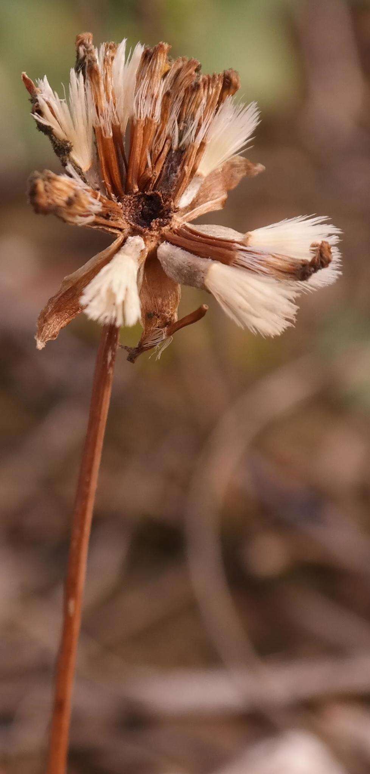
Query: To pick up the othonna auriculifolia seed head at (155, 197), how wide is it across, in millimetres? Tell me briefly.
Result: 22 mm, roughly.
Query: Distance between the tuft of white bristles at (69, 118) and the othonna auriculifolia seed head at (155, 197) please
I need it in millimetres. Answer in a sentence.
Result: I'd say 7 mm.
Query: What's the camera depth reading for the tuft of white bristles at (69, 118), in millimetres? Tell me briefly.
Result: Estimated at 68 mm.
